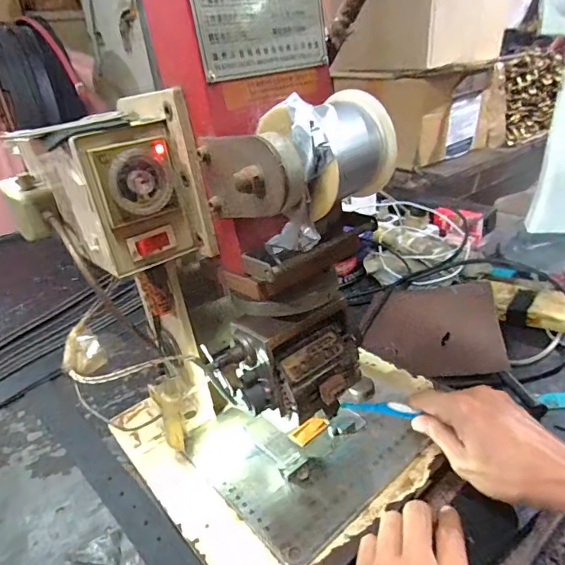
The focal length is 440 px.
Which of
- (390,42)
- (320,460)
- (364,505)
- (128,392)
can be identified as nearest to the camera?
(364,505)

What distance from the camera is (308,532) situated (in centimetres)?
32.6

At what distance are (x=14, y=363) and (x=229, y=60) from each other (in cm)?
57.3

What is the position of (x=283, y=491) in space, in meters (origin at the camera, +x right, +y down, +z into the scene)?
(0.001, 0.171, 0.359)

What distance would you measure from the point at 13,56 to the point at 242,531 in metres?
1.271

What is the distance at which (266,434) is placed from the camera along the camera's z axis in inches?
16.65

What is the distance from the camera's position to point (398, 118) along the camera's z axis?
4.052 feet

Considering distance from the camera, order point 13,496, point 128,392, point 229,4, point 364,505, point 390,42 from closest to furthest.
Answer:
point 229,4
point 364,505
point 13,496
point 128,392
point 390,42

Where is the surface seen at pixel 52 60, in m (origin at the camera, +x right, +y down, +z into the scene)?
(-0.610, -0.588, 1.159)

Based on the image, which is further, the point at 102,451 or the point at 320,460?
the point at 102,451

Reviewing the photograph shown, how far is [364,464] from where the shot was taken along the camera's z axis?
14.50 inches

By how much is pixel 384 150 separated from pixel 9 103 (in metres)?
1.197

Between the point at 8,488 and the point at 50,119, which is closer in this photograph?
the point at 8,488

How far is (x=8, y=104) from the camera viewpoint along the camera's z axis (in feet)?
3.649

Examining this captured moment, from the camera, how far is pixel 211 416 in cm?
45.4

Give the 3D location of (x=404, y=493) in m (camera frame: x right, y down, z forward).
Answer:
(0.095, 0.164, 0.340)

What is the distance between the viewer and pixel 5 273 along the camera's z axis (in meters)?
0.883

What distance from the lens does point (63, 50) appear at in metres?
1.178

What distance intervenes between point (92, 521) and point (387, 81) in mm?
1177

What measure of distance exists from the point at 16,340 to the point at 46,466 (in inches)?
10.65

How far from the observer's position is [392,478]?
35.2 centimetres

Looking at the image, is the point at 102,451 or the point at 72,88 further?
the point at 72,88
